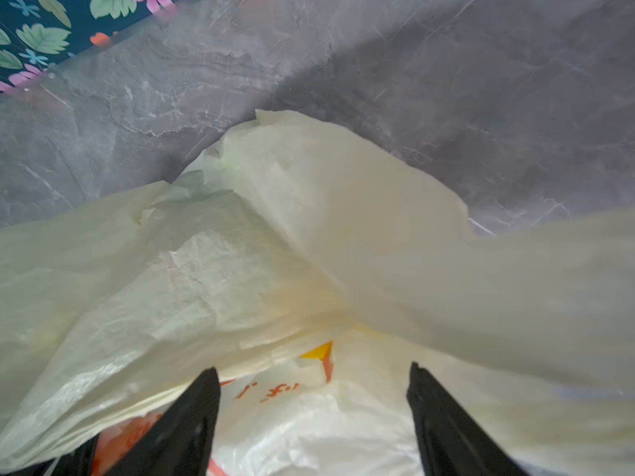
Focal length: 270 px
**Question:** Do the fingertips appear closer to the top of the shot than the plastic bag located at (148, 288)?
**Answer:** No.

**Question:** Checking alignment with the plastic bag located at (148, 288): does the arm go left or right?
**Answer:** Relative to the gripper, the plastic bag located at (148, 288) is on the left.

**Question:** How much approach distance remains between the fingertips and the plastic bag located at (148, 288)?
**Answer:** In the pointing direction, the distance still to close between the jaws and the plastic bag located at (148, 288) is 2.8 inches.

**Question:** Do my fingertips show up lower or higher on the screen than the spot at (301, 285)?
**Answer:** In the 2D image, the fingertips appear lower than the spot at (301, 285).

